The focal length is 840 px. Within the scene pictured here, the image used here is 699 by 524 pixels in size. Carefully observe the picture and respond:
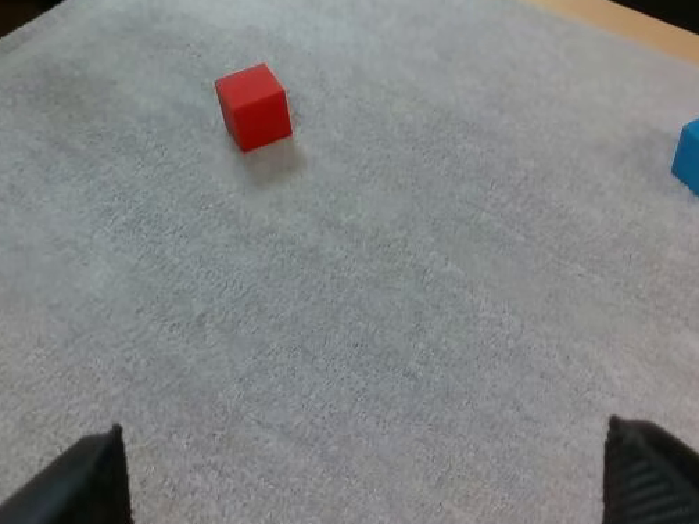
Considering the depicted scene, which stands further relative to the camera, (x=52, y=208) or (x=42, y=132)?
(x=42, y=132)

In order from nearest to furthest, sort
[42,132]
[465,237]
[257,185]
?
[465,237] < [257,185] < [42,132]

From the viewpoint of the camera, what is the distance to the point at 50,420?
48.1cm

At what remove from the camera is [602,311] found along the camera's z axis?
488 millimetres

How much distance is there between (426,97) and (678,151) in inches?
7.03

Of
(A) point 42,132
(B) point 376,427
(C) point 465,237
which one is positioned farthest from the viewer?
(A) point 42,132

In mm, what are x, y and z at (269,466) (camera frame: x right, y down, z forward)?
(-42, 109, 451)

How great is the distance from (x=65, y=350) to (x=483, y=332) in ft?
0.821

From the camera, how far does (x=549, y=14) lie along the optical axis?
0.660 meters

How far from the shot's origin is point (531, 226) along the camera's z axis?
53.1 centimetres

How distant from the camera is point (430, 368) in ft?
1.567

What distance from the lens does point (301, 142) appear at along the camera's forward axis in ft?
1.980

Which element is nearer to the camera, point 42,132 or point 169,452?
point 169,452

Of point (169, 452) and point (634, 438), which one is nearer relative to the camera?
point (634, 438)

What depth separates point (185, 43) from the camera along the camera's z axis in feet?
2.274

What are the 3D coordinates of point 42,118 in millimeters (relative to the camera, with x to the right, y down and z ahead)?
(-239, -112, 651)

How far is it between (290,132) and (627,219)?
0.778 feet

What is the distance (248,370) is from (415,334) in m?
0.099

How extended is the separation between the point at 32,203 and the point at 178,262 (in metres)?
0.129

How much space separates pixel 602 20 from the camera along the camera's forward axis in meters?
0.649

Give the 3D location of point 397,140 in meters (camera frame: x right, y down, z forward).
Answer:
(0.034, -0.085, 0.593)

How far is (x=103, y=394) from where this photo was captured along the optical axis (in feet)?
1.602

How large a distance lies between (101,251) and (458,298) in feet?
0.778
